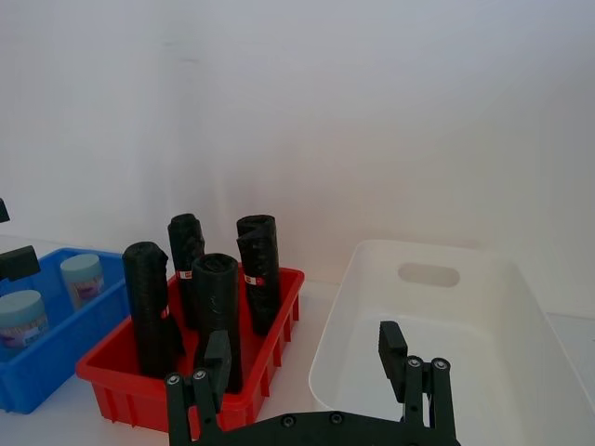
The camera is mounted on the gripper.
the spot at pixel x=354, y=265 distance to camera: 0.468 m
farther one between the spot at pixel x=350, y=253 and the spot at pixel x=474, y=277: the spot at pixel x=350, y=253
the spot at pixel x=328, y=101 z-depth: 0.513 m
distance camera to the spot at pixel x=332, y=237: 0.590 m
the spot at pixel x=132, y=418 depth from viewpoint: 0.357 m
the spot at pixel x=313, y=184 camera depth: 0.565 m
